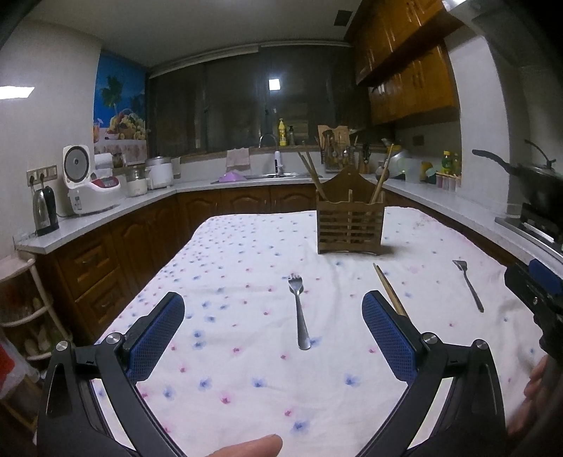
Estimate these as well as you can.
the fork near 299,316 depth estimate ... 27.8 centimeters
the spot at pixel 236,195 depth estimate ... 148.1 centimeters
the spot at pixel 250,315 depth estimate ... 28.8 centimeters
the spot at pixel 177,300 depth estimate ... 9.6 centimeters
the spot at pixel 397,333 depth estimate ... 6.9 centimeters
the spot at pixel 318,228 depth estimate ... 44.9 centimeters
